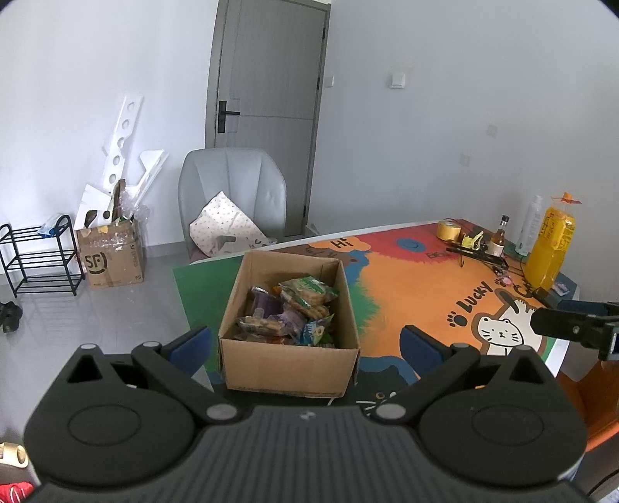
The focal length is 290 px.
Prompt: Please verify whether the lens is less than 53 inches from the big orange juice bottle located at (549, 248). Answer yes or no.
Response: yes

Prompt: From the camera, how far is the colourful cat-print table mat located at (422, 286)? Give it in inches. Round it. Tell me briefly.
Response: Close to 24 inches.

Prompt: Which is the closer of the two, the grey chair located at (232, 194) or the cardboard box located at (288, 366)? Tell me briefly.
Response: Looks like the cardboard box.

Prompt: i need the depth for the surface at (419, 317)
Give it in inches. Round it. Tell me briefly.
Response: Depth: 20 inches.

